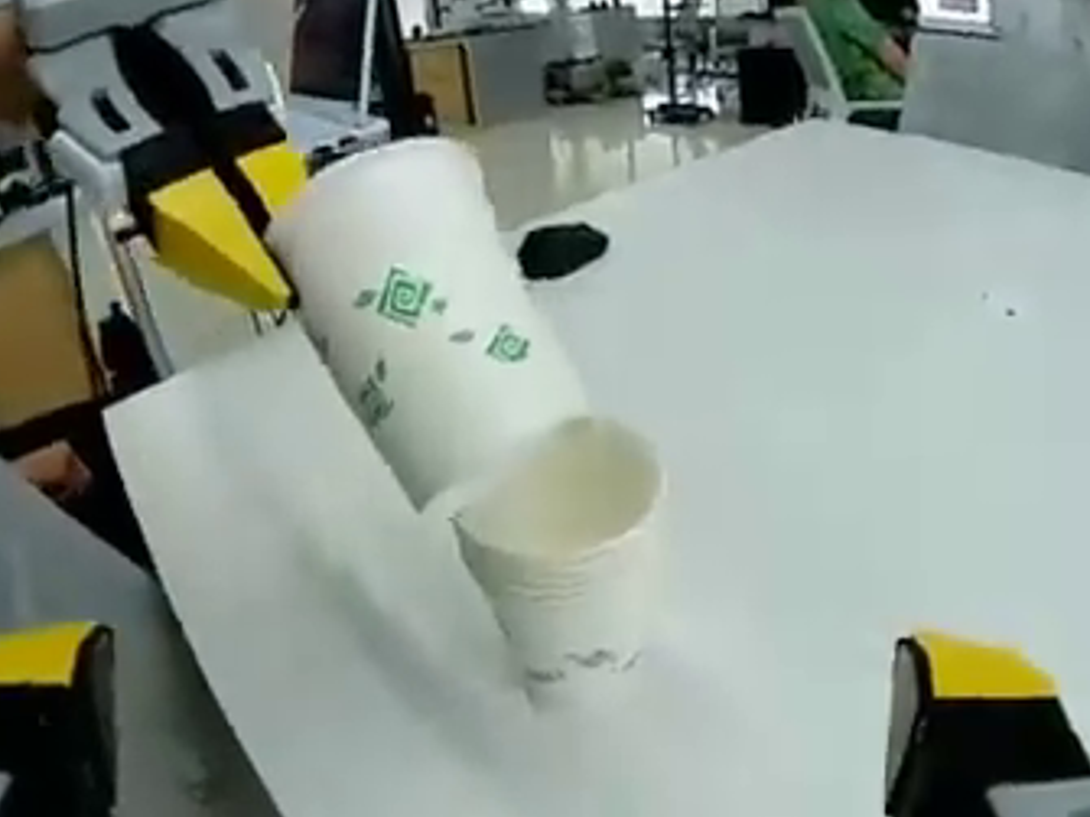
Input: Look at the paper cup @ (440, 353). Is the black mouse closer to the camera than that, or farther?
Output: farther
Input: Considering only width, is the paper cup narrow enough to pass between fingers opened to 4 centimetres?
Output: nope
